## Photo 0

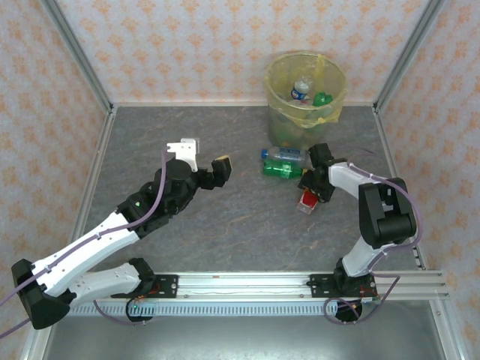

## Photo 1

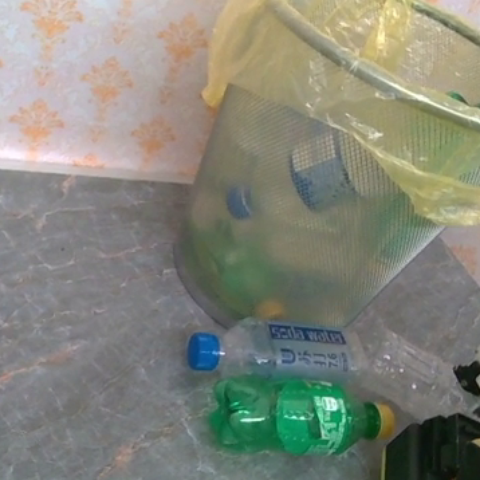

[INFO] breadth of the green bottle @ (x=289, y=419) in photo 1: 6 centimeters
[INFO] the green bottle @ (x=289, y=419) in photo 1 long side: 16 centimeters
